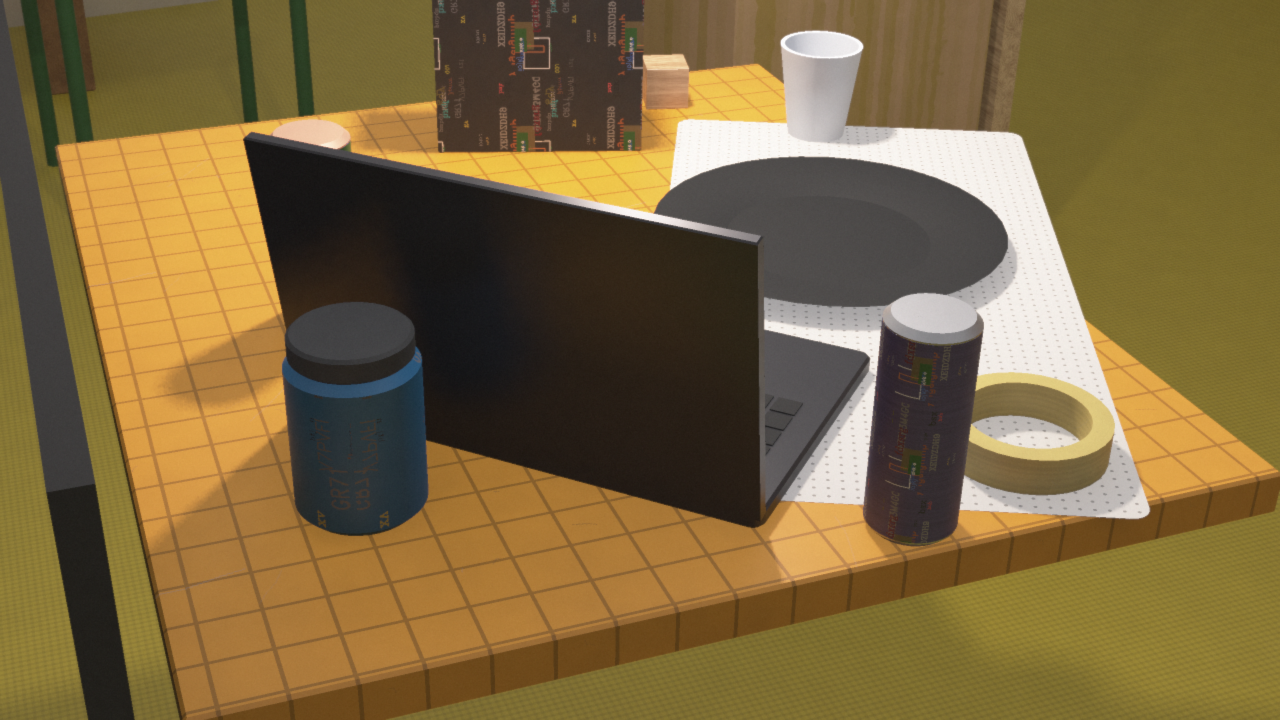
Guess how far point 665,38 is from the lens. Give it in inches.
102.7 inches

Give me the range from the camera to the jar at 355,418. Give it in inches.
35.3 inches

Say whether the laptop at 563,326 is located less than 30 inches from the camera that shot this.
no

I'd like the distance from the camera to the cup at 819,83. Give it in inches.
55.7 inches

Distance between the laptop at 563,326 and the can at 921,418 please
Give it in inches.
7.7 inches

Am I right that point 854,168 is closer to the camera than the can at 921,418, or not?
no

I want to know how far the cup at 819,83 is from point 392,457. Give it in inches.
25.2 inches

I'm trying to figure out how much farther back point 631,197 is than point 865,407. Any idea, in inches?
10.8 inches

